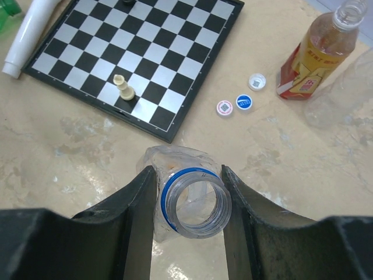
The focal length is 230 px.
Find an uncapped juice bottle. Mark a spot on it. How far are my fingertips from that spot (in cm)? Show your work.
Where the fingertips would meet: pixel (189, 171), depth ≈ 14.9 cm
Uncapped juice bottle: pixel (318, 55), depth ≈ 29.5 cm
Forward = object depth - fingertip depth = 29.5 - 14.9 = 14.6 cm
Right of the fingertips ≈ 16.7 cm
Down from the fingertips ≈ -13.2 cm
Straight-line distance = √(forward² + right² + down²) = √(14.6² + 16.7² + (-13.2)²) = 25.8 cm
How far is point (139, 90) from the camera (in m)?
0.41
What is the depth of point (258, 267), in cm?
6.9
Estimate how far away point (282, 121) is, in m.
0.41
